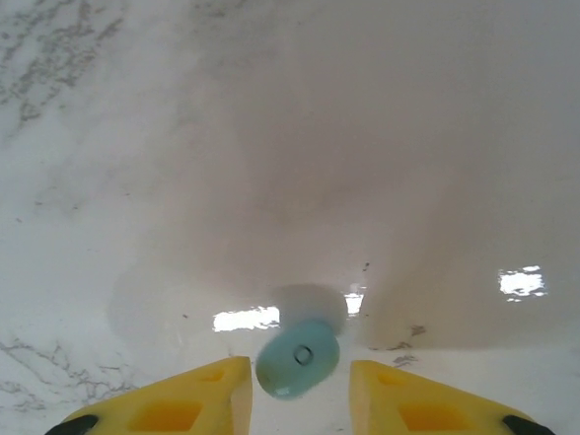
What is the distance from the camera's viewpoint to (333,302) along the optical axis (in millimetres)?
95

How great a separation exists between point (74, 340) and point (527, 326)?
0.133 meters

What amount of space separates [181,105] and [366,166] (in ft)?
0.136

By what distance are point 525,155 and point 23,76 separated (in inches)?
4.27

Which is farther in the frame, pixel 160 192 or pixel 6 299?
pixel 6 299

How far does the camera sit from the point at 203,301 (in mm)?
106

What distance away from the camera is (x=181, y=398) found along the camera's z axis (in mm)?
69

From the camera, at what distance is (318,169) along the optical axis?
0.082 m

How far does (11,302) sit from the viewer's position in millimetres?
128

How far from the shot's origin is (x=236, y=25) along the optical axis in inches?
2.92

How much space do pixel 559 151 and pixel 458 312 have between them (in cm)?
4.0

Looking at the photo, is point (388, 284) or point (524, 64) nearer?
point (524, 64)

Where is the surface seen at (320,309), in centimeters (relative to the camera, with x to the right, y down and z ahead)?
(0.8, 2.3, 9.7)

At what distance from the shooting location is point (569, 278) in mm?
78

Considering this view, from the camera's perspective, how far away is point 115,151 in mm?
93

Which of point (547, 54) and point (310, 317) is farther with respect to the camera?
point (310, 317)

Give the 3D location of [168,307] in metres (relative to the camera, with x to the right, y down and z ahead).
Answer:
(-0.035, 0.026, 0.111)

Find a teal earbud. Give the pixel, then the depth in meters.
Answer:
(298, 357), 0.095 meters
